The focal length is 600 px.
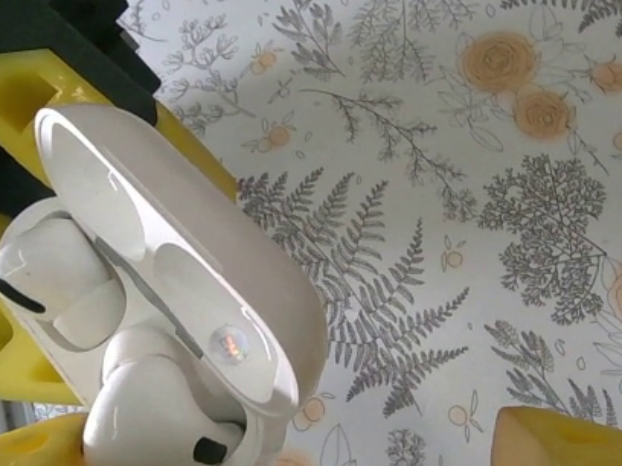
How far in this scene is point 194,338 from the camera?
8.6 cm

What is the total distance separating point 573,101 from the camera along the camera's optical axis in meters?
0.308

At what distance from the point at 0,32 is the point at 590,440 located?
119mm

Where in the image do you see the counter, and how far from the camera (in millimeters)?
(491,151), 310 millimeters

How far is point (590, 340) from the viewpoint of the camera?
0.266m

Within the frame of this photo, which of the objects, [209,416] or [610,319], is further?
[610,319]

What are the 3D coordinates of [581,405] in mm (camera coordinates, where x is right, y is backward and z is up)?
(115, -258, -74)

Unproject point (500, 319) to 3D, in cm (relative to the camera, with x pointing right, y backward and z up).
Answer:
(8.8, -28.0, -4.0)

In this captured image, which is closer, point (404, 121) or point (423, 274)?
point (423, 274)

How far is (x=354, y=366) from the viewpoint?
29.0 cm

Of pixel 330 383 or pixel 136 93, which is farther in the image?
pixel 330 383

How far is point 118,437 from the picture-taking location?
80mm

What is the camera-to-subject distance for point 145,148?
86 millimetres

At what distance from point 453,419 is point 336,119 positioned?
173mm

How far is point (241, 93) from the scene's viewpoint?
36.9 centimetres

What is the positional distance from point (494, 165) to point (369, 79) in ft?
0.296

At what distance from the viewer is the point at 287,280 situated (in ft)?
0.256

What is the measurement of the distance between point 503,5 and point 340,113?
11.3 centimetres
